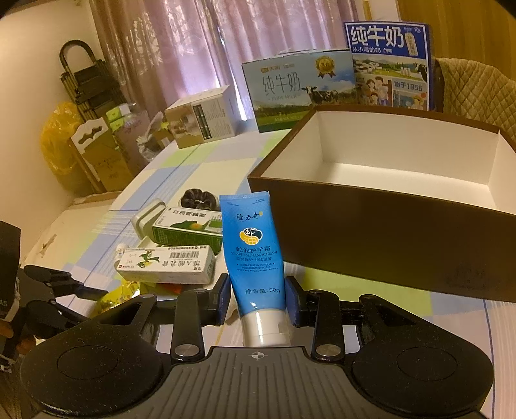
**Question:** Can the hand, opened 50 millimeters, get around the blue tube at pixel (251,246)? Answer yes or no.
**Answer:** Yes

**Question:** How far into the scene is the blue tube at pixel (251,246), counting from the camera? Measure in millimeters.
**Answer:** Depth: 141 millimeters.

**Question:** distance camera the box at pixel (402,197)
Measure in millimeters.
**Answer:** Approximately 161 millimeters.

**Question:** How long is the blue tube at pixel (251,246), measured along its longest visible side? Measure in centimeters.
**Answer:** I'd say 6.9 centimeters.

